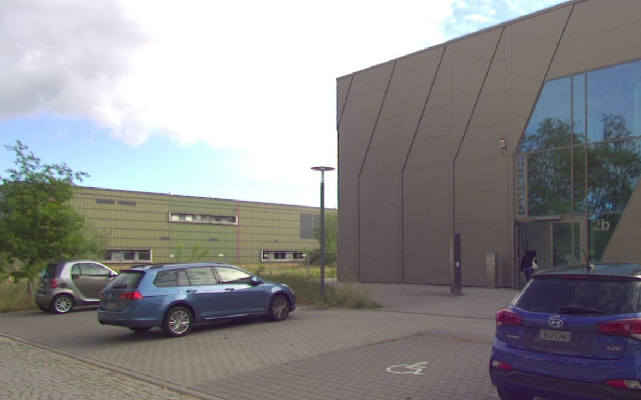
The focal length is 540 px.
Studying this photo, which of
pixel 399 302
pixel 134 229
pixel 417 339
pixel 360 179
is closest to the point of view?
pixel 417 339

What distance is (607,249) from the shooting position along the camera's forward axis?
1682cm

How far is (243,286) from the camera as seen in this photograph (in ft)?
41.2

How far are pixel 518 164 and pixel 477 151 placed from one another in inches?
74.6

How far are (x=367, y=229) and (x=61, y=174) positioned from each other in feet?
40.4

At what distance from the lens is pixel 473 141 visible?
2126 centimetres

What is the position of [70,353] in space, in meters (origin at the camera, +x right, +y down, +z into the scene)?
(-4.40, 2.68, 10.14)

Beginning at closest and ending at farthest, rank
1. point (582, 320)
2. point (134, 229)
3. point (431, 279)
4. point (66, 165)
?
point (582, 320) < point (66, 165) < point (431, 279) < point (134, 229)

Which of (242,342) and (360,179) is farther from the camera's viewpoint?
(360,179)

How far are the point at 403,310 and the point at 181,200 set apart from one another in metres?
69.7

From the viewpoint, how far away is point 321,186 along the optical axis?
17.2 meters

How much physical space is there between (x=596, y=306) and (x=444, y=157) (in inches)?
718

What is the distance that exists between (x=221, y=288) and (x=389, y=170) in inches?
549

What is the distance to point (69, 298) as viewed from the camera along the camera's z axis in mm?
17390

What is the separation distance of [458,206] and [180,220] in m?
64.3

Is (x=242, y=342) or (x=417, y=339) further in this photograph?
(x=242, y=342)

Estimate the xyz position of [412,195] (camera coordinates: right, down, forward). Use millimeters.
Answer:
(4016, -193, 23379)

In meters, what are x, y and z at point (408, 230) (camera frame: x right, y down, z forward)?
(3.88, 1.31, 23.48)

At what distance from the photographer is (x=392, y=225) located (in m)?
24.2

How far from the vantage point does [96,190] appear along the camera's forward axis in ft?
241

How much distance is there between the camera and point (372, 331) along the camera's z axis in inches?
432

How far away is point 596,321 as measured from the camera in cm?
430

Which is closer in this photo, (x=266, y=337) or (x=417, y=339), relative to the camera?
(x=417, y=339)
